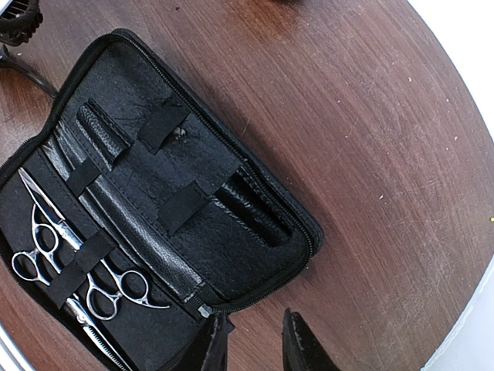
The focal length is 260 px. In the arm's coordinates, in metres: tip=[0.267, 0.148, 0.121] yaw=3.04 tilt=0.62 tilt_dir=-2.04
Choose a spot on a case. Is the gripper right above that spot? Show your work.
Case: at (165, 197)
Going straight down, the gripper lands at: (223, 279)
Error right in the image: about -0.041 m
Error up in the image: about 0.059 m
Image right, in the arm's axes = (cos(yaw), sin(yaw)) = (cos(3.04), sin(3.04)) = (-0.995, 0.101)
Image up, in the arm's axes = (-sin(yaw), cos(yaw)) = (-0.101, -0.995)
Move = error right * image right + error up * image up = -0.041 * (-0.995, 0.101) + 0.059 * (-0.101, -0.995) = (0.035, -0.063) m
Goal = tip + move = (0.267, 0.148) + (0.035, -0.063) = (0.302, 0.085) m
Distance to move = sqrt(0.035^2 + (-0.063)^2) = 0.072 m
Lined up (within 0.02 m)? 0.072 >= 0.02, so no
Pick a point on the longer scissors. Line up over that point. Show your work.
Longer scissors: at (57, 226)
Going straight down, the gripper lands at: (223, 279)
Error right in the image: about -0.132 m
Error up in the image: about 0.036 m
Image right, in the arm's axes = (cos(yaw), sin(yaw)) = (cos(3.04), sin(3.04)) = (-0.995, 0.101)
Image up, in the arm's axes = (-sin(yaw), cos(yaw)) = (-0.101, -0.995)
Move = error right * image right + error up * image up = -0.132 * (-0.995, 0.101) + 0.036 * (-0.101, -0.995) = (0.128, -0.049) m
Goal = tip + move = (0.267, 0.148) + (0.128, -0.049) = (0.395, 0.099) m
Distance to move = sqrt(0.128^2 + (-0.049)^2) = 0.137 m
Lined up before the move (within 0.02 m)? 0.137 >= 0.02, so no
